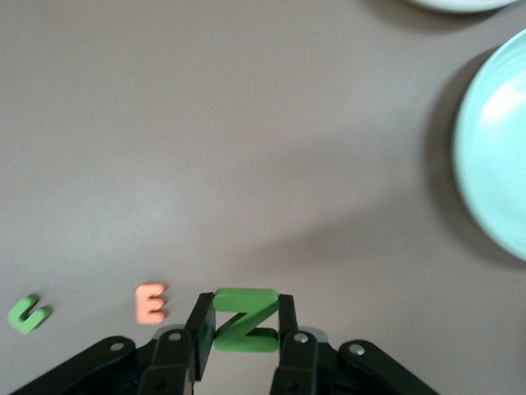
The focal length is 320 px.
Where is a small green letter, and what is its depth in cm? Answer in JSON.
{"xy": [20, 314], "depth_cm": 25.4}
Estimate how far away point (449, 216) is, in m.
0.273
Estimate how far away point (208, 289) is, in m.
0.267
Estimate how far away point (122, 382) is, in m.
0.104
